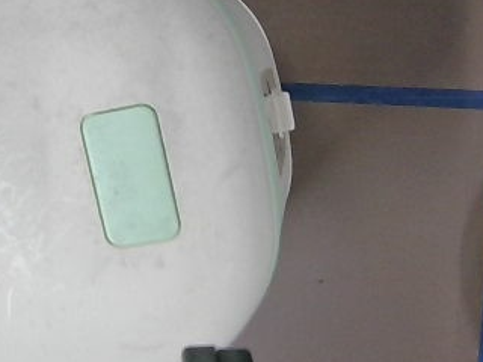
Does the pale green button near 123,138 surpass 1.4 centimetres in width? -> Yep
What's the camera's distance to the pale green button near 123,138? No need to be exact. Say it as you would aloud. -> Twenty-two centimetres
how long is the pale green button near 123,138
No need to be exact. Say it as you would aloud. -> Four centimetres
